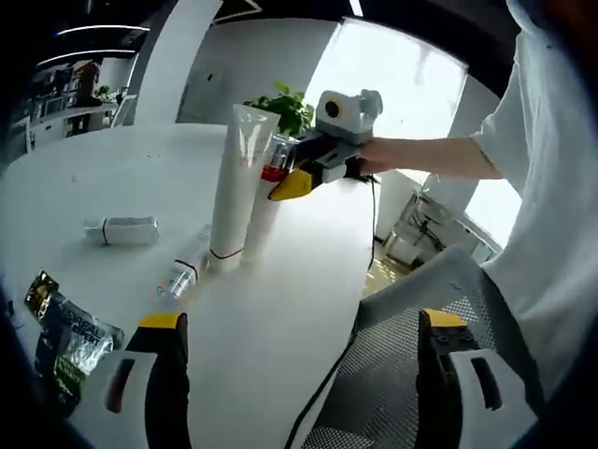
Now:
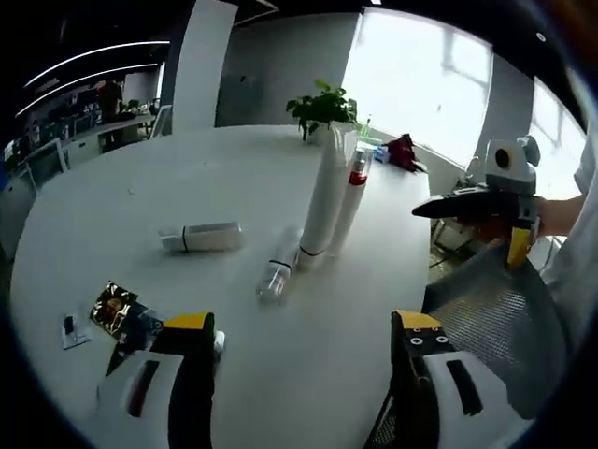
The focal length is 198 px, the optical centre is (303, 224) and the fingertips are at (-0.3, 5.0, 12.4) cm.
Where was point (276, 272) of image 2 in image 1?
[182, 273]
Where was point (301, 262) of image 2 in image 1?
[212, 265]
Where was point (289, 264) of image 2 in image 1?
[194, 265]
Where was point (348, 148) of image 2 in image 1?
[258, 136]
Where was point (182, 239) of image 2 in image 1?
[102, 231]
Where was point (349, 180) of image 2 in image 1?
[262, 174]
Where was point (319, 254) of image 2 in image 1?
[229, 258]
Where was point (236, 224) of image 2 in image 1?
[153, 220]
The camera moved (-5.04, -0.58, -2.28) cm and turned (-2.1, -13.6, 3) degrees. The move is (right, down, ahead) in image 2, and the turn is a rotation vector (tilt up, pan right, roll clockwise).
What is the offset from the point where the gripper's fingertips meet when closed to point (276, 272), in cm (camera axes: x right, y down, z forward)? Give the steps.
Match in image 1: (182, 273)
Lens distortion: too large to triangulate
Depth ≈ 22.0 cm
Right of the camera = (x − centre x) × depth ÷ focal length = (276 − 303) × 22.0 ÷ 198 = -3.0 cm
Down from the camera = (y − centre y) × depth ÷ focal length = (272 − 224) × 22.0 ÷ 198 = 5.3 cm
From the fingertips = (right, down, depth) − fingertips = (-3.0, 5.3, 22.0) − (-0.3, 5.0, 12.4) = (-2.7, 0.3, 9.6) cm
Between the fingers? no
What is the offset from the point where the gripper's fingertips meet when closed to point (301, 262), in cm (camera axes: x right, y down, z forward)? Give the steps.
Match in image 1: (212, 265)
Lens distortion: too large to triangulate
Depth ≈ 26.0 cm
Right of the camera = (x − centre x) × depth ÷ focal length = (301 − 303) × 26.0 ÷ 198 = -0.3 cm
Down from the camera = (y − centre y) × depth ÷ focal length = (262 − 224) × 26.0 ÷ 198 = 5.0 cm
From the fingertips = (right, down, depth) − fingertips = (-0.3, 5.0, 26.0) − (-0.3, 5.0, 12.4) = (0.0, 0.0, 13.6) cm
Between the fingers? no
